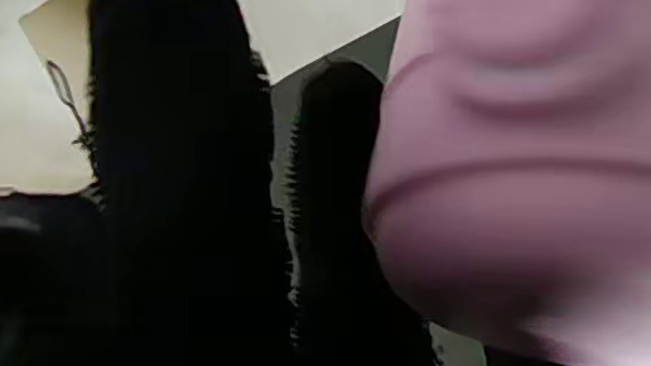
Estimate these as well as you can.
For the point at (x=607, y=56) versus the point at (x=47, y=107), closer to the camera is the point at (x=607, y=56).
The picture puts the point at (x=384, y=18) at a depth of 694 mm.
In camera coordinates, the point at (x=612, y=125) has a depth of 77 mm.
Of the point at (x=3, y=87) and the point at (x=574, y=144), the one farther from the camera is the point at (x=3, y=87).
